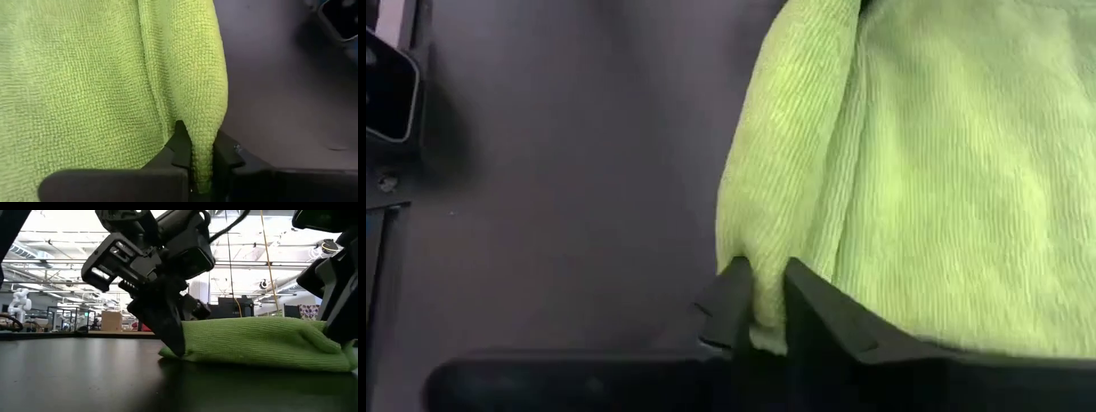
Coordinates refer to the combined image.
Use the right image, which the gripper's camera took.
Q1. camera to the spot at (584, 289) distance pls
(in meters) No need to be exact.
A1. 0.13 m or so.

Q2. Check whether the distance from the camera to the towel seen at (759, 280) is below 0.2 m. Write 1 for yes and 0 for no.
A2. 1

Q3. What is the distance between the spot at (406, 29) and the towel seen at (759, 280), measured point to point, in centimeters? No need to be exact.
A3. About 22 cm apart.

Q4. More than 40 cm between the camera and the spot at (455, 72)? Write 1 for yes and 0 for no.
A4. 0

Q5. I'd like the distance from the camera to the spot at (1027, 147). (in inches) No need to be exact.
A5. It's about 5 in away.

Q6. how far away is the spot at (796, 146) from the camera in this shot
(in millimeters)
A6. Close to 108 mm.

